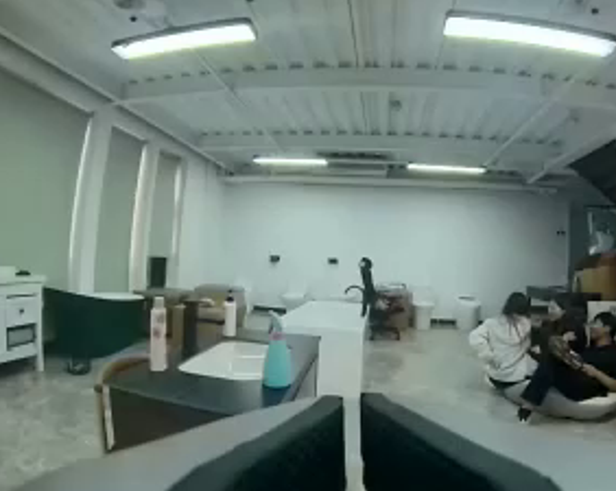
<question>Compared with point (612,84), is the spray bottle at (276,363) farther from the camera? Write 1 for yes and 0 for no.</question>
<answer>0</answer>
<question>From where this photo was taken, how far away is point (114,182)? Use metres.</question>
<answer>3.79 metres</answer>
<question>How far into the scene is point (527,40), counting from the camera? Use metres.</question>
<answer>1.55 metres</answer>
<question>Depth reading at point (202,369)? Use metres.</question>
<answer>0.98 metres</answer>
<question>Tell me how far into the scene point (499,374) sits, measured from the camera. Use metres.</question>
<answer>2.38 metres</answer>
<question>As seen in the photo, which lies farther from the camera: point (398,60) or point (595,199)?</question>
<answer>Point (595,199)</answer>
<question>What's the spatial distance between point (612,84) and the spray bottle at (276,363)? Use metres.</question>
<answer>3.65 metres</answer>
